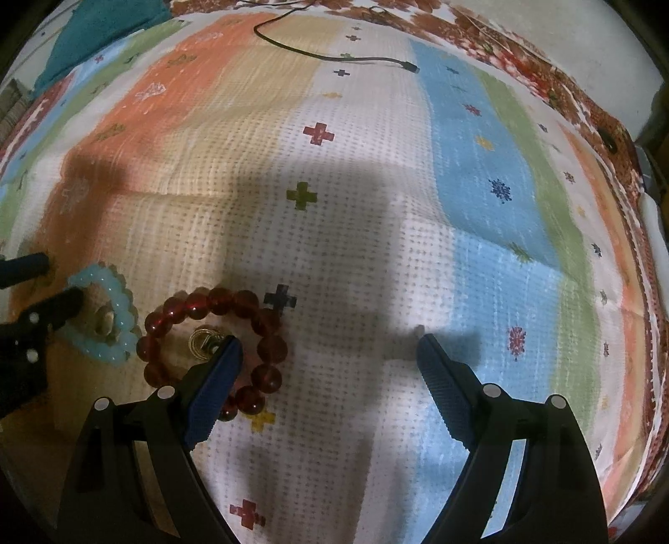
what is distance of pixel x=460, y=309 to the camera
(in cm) 12.1
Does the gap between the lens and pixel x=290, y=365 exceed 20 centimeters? No
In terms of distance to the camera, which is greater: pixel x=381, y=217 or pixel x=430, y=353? pixel x=381, y=217
